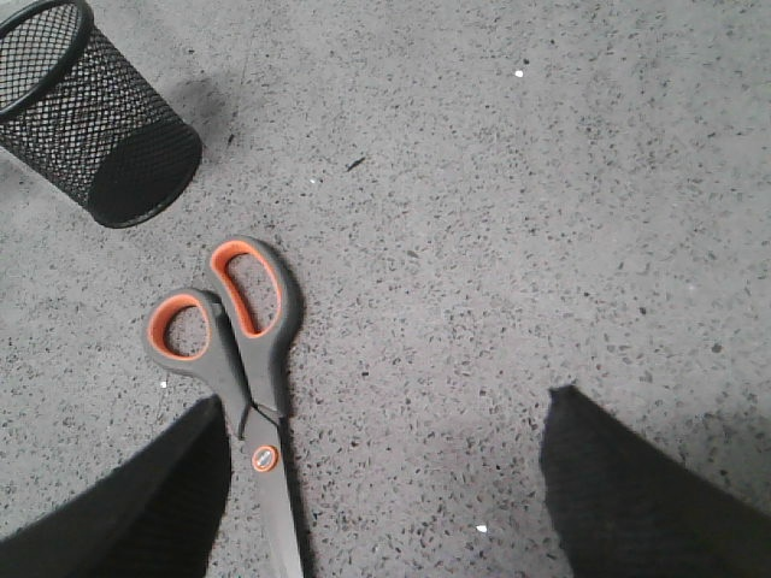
The depth at the scissors at column 239, row 361 is 275 mm.
The scissors at column 239, row 361 are positioned to the gripper's left.
